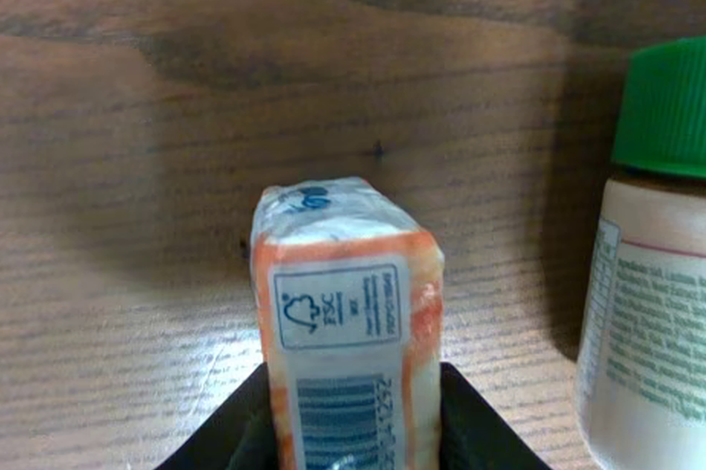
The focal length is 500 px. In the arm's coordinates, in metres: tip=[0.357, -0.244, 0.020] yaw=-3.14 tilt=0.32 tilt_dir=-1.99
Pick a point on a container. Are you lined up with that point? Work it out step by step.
Container: at (705, 399)
Where the gripper would land: (346, 389)
Gap right in the image: about 0.054 m
Gap up in the image: about 0.008 m, ignoring height (the point only appears below the landing spot because of the viewpoint)
Image right, in the arm's axes = (cos(yaw), sin(yaw)) = (cos(-3.14), sin(-3.14)) = (-1.000, -0.002)
Image up, in the arm's axes = (-sin(yaw), cos(yaw)) = (0.002, -1.000)
Move = gap right * image right + gap up * image up = 0.054 * (-1.000, -0.002) + 0.008 * (0.002, -1.000) = (-0.054, -0.008) m
New position = tip + move = (0.357, -0.244) + (-0.054, -0.008) = (0.303, -0.252) m
Length of the move = sqrt((-0.054)^2 + (-0.008)^2) = 0.055 m
Lined up (within 0.02 m)? 0.055 >= 0.02, so no
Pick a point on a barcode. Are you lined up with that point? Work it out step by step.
Barcode: at (344, 403)
Where the gripper would land: (346, 389)
Gap right in the image: about -0.003 m
Gap up in the image: about 0.012 m, ignoring height (the point only appears below the landing spot because of the viewpoint)
Image right, in the arm's axes = (cos(yaw), sin(yaw)) = (cos(-3.14), sin(-3.14)) = (-1.000, -0.002)
Image up, in the arm's axes = (-sin(yaw), cos(yaw)) = (0.002, -1.000)
Move = gap right * image right + gap up * image up = -0.003 * (-1.000, -0.002) + 0.012 * (0.002, -1.000) = (0.003, -0.012) m
New position = tip + move = (0.357, -0.244) + (0.003, -0.012) = (0.360, -0.256) m
Length of the move = sqrt(0.003^2 + (-0.012)^2) = 0.012 m
Lined up (within 0.02 m)? 0.012 < 0.02, so yes
